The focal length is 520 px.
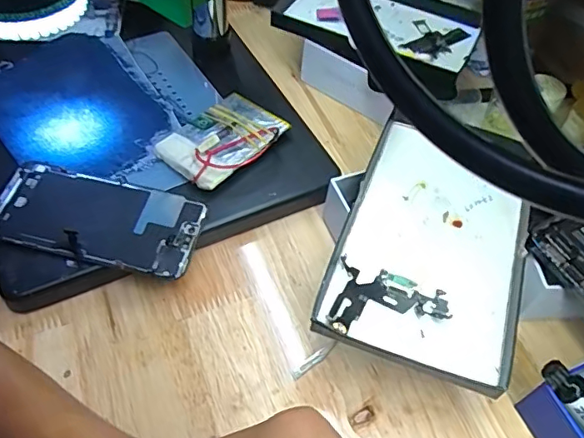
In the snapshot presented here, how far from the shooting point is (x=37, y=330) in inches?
13.18

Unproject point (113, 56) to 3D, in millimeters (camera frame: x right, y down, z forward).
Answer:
(-154, -141, 450)

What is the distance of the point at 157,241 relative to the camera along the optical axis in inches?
14.03

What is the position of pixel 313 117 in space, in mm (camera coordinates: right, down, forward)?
(20, -92, 475)

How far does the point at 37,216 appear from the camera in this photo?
1.175 ft

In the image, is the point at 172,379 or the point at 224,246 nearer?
the point at 172,379

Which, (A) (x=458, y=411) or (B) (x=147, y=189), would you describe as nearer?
(A) (x=458, y=411)

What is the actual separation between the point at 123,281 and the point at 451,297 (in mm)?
218

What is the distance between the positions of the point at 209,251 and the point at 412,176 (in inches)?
6.18

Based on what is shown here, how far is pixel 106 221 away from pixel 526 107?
1.053 ft

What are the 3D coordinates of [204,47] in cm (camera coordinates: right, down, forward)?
(-7.8, -15.4, 46.7)

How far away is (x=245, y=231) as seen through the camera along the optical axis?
397 mm

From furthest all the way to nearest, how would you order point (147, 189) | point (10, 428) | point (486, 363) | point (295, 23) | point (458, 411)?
point (295, 23) → point (147, 189) → point (458, 411) → point (486, 363) → point (10, 428)

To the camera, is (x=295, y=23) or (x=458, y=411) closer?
(x=458, y=411)

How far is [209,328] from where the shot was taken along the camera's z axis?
0.347 m

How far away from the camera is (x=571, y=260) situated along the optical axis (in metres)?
0.332

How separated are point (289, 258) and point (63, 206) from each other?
0.164 metres

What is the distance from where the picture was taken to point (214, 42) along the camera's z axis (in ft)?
1.535

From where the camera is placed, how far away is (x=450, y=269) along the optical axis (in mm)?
333

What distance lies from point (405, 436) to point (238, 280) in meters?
0.148

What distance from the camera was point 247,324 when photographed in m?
0.352

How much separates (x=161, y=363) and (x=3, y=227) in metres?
0.142

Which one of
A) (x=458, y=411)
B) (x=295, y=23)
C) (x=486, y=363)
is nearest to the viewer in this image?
(x=486, y=363)
